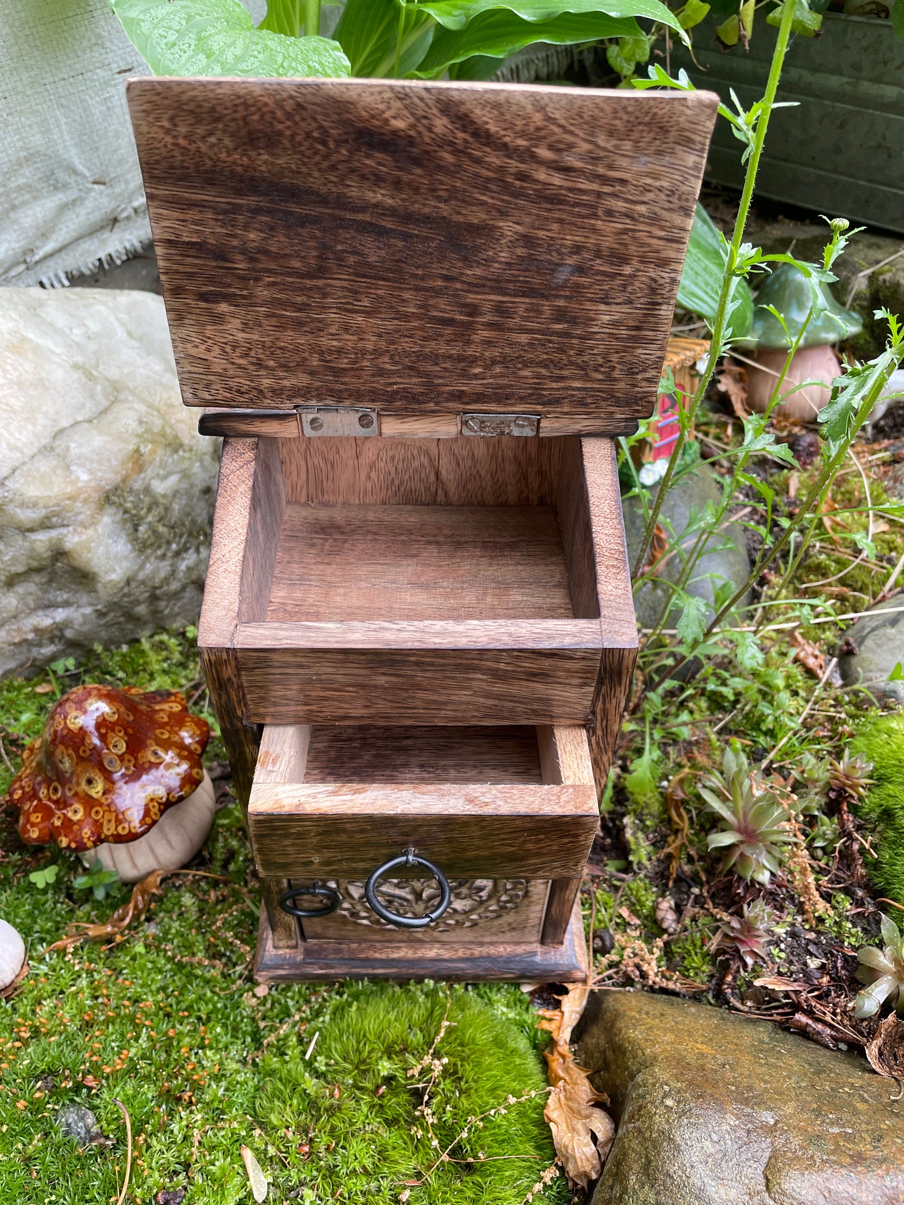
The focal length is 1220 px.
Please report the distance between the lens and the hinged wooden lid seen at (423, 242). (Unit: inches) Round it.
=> Its depth is about 14 inches.
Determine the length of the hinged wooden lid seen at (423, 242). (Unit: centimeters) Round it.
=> Maybe 16 centimeters.
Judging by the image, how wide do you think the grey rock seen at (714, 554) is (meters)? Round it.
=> It measures about 0.08 meters.
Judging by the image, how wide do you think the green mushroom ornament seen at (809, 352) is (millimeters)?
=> The green mushroom ornament seen at (809, 352): about 61 millimeters.
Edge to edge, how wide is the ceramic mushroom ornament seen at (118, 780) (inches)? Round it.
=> That'd be about 3 inches.
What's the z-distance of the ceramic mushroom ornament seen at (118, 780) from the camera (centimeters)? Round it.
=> Depth: 43 centimeters.
